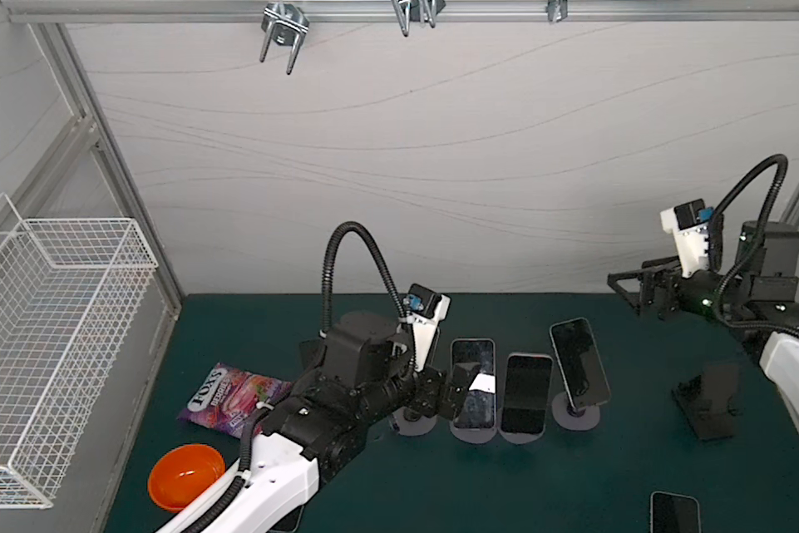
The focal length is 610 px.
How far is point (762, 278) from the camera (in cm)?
68.4
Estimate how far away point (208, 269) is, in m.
1.22
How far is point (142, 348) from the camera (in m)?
1.17
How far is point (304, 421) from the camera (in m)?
0.57
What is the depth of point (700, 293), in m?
0.76
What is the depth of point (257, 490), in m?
0.51
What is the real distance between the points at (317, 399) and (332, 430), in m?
0.06
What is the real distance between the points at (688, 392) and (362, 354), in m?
0.70
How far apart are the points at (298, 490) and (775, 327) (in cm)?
50.7
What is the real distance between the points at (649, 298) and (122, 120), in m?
0.85
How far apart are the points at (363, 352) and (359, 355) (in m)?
0.006
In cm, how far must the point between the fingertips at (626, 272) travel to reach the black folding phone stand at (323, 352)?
48.3
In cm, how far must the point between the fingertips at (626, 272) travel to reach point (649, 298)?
9.6
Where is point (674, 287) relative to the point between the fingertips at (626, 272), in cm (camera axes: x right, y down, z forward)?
3.3, 3.2, -9.5
